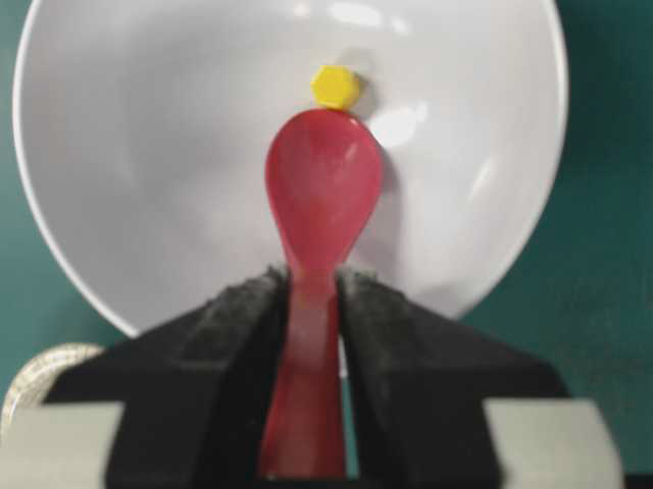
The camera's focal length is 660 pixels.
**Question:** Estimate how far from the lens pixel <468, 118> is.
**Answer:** About 214 millimetres.

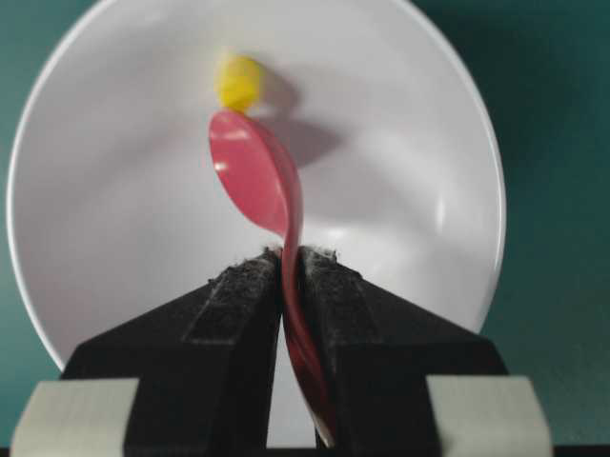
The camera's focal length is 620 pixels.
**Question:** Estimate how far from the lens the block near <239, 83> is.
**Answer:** About 220 millimetres.

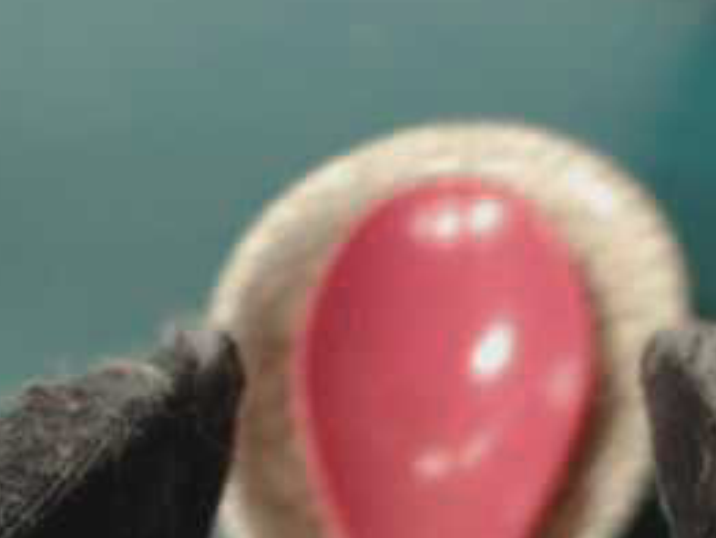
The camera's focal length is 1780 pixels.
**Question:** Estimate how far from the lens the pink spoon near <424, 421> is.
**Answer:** About 234 millimetres.

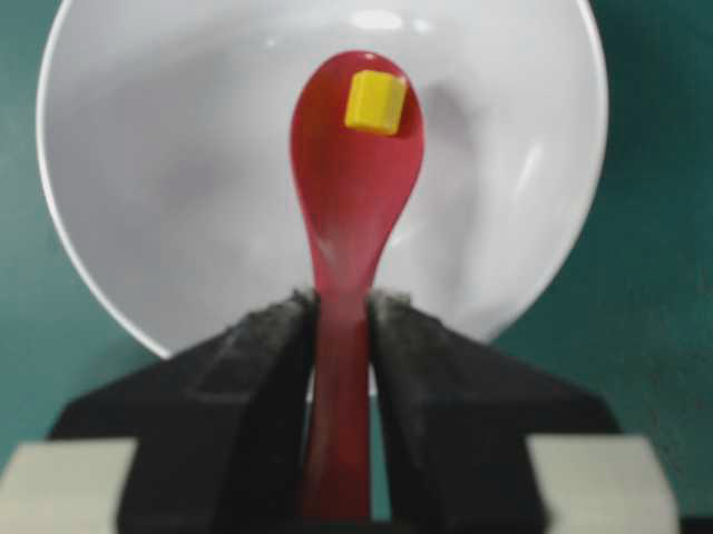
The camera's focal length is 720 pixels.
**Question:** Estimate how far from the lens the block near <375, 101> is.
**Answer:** About 165 millimetres.

